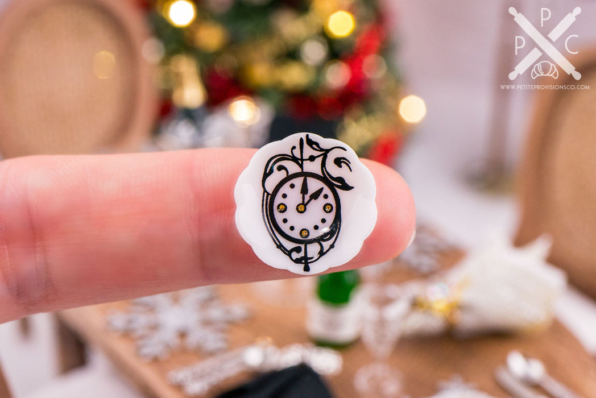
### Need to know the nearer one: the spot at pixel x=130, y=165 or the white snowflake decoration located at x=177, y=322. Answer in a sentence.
The spot at pixel x=130, y=165 is closer.

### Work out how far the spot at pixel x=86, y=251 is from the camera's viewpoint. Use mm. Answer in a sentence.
I'd say 121 mm.

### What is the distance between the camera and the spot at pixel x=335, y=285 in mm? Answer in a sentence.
I'd say 150 mm.

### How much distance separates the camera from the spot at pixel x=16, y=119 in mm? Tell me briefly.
Somewhere near 221 mm.

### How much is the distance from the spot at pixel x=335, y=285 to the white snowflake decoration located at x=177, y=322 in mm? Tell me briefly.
Estimated: 32 mm.

